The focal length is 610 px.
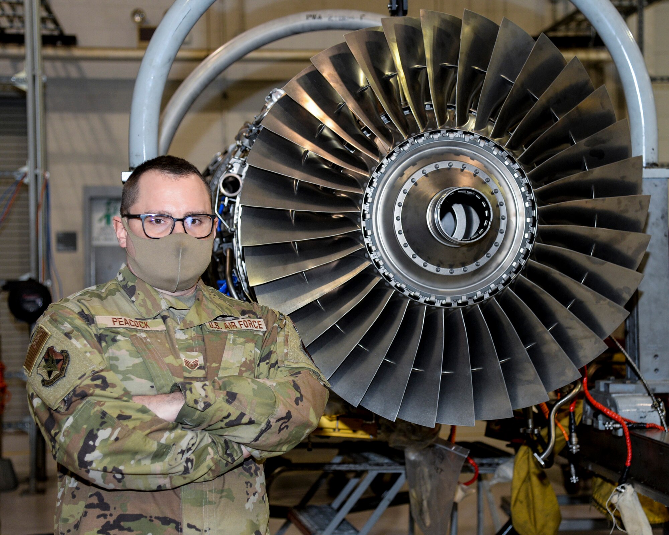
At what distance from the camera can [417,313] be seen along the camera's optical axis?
4.80 feet

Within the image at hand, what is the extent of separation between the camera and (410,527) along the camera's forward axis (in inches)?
93.1

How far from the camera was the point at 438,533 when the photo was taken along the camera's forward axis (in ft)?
6.38

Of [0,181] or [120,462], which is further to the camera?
[0,181]

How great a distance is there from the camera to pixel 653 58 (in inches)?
232

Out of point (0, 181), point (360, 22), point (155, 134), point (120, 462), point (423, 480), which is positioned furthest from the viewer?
point (0, 181)

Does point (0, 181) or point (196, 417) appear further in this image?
point (0, 181)

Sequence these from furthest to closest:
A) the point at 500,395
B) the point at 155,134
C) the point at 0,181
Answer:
the point at 0,181, the point at 155,134, the point at 500,395

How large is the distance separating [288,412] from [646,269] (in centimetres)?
111

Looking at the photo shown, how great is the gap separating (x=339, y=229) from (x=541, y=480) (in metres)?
1.18

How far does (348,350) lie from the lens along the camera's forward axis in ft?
4.51

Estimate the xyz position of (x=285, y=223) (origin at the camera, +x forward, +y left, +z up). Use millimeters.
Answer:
(1457, 118, 106)

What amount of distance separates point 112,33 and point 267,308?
199 inches

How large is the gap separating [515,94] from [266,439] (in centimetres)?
96

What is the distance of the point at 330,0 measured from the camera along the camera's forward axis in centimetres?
586

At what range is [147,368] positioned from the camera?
3.88 feet

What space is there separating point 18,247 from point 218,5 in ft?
9.52

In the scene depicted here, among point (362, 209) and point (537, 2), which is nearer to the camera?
point (362, 209)

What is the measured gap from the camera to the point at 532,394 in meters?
1.36

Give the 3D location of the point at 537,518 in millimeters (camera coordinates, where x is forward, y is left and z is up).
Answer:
(2002, -668, -829)

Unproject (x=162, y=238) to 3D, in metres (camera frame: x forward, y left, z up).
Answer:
(1.23, 0.35, 0.06)

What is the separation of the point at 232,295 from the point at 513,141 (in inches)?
35.3

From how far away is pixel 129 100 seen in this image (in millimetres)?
5613
